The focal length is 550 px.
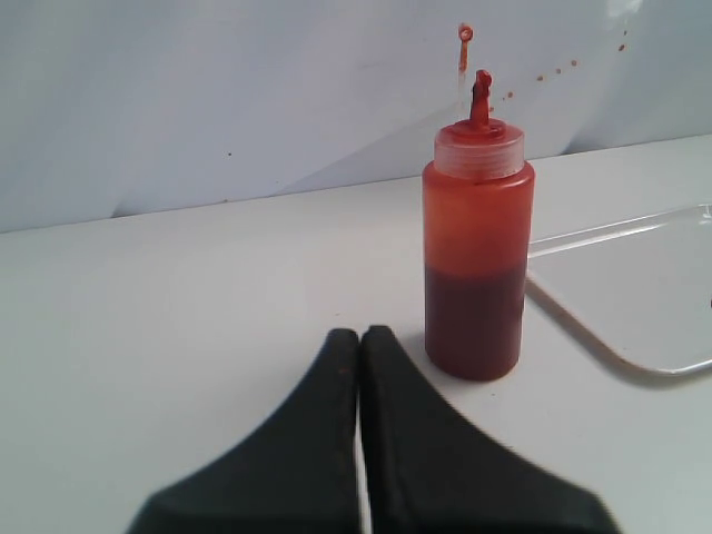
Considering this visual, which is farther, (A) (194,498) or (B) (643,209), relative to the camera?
(B) (643,209)

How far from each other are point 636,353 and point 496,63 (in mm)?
417

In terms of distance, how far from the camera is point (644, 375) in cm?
37.6

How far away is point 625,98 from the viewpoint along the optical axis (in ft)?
2.49

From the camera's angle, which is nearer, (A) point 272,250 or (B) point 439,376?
(B) point 439,376

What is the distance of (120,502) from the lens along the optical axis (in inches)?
12.55

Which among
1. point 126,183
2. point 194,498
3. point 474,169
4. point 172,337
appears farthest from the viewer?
point 126,183

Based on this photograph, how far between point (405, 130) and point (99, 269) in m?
0.40

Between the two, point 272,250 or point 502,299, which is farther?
point 272,250

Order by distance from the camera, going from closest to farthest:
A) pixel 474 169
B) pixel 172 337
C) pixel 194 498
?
1. pixel 194 498
2. pixel 474 169
3. pixel 172 337

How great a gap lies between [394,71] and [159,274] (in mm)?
356

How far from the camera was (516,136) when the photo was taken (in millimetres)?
308

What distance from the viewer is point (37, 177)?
63.0 centimetres

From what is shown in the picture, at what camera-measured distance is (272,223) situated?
0.64 m

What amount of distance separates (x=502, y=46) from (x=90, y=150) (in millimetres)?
501

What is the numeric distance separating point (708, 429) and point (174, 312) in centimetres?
40.6

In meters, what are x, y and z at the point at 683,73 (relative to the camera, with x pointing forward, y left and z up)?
(0.758, -0.452, 0.231)

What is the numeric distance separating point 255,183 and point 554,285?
0.39 meters

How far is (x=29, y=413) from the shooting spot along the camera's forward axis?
1.277 ft

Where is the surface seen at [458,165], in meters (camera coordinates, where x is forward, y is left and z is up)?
(0.308, -0.059, 0.043)

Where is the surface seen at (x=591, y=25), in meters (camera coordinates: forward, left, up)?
(0.683, -0.293, 0.268)

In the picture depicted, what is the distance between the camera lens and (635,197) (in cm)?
63.1

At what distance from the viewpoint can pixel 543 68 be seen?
70.3cm
